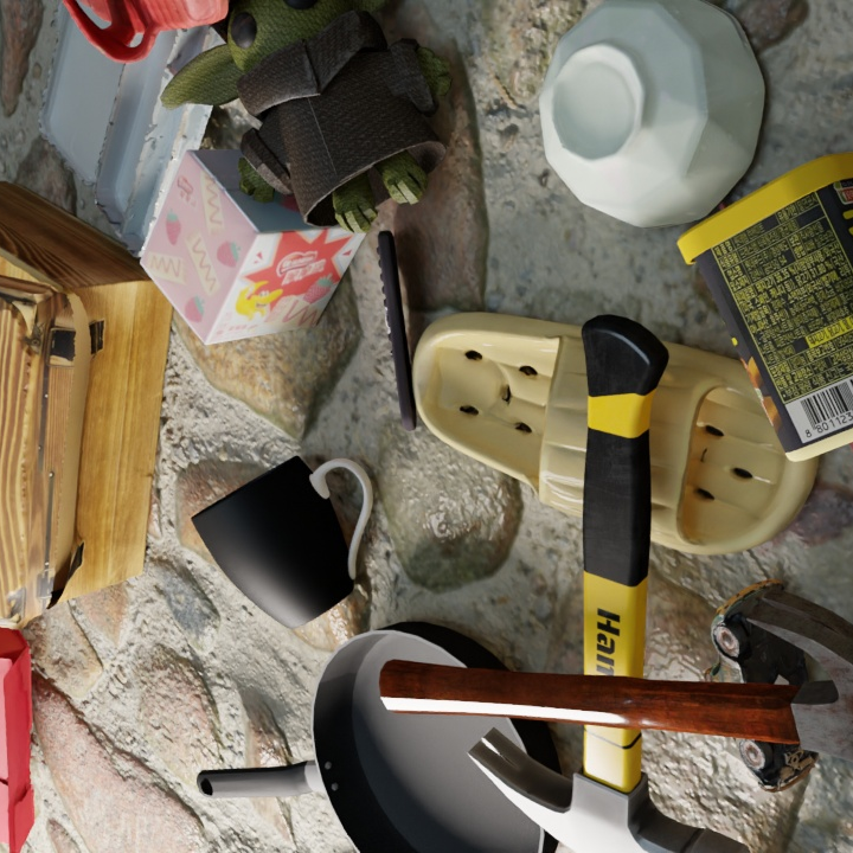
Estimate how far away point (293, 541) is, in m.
0.702
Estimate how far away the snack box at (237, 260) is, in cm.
69.0
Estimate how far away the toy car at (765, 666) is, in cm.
57.4
